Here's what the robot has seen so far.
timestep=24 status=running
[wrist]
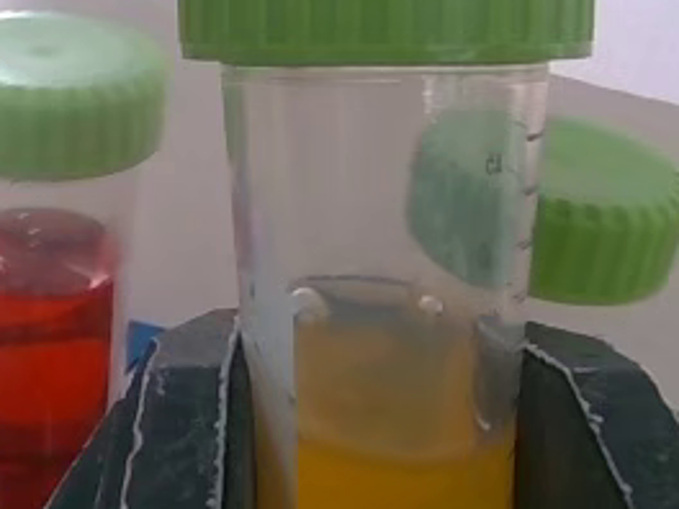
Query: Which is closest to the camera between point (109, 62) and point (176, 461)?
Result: Point (176, 461).
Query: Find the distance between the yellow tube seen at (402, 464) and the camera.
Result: 3.1 inches.
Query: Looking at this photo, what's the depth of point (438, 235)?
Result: 3.0 inches.
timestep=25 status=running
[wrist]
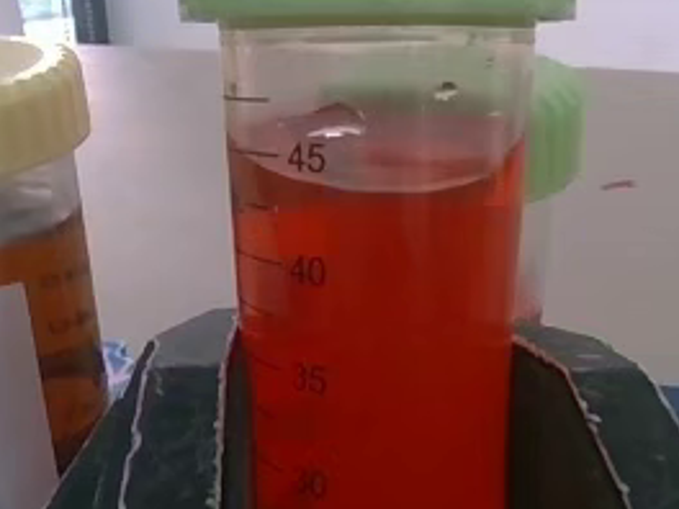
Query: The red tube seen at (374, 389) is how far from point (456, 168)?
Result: 0.7 inches.
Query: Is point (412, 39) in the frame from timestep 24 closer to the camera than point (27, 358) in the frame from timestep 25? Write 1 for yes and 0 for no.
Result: 1
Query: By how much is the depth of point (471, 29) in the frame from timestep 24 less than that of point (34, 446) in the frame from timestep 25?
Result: 3.5 inches.
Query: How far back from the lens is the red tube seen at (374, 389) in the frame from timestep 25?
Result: 3.2 inches.
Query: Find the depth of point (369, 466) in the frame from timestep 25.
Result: 3.3 inches.
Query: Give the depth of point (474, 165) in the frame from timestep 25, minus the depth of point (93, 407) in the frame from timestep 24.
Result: -3.3 inches.
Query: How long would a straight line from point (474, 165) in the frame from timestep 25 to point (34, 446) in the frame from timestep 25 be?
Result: 4.1 inches.
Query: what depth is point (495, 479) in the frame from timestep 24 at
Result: 3.3 inches.
